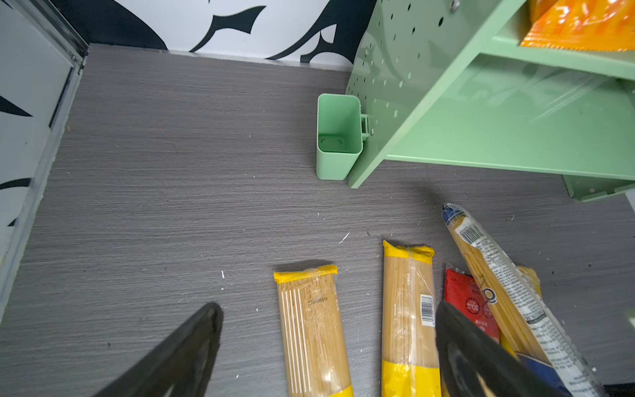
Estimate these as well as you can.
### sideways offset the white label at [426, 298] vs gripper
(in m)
0.153 m to the right

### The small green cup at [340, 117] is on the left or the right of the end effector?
right

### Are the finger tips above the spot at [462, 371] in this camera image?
yes

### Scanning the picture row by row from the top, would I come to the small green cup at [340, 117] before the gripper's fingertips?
yes

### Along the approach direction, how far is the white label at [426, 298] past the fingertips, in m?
0.164 m

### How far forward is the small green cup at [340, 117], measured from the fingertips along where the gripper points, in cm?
31.0 cm

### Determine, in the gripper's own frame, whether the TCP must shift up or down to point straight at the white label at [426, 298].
down

